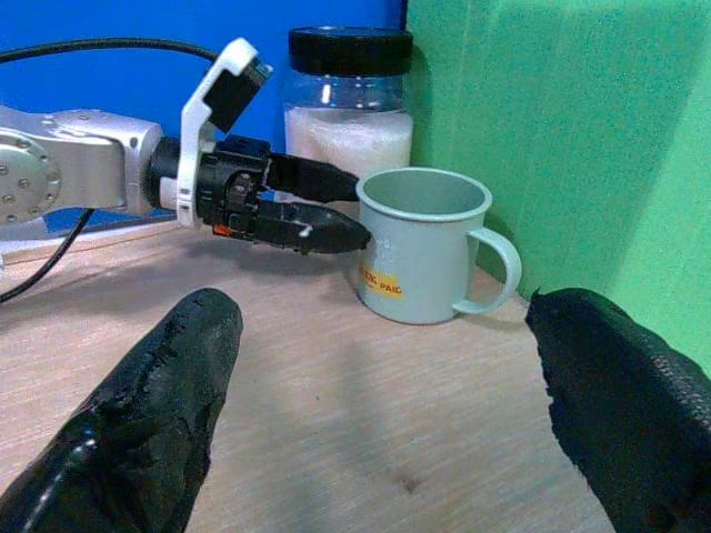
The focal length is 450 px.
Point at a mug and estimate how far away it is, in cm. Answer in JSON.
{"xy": [428, 250], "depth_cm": 26.0}
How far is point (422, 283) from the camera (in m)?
0.27
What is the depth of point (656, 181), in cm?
22.4
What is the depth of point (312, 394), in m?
0.24
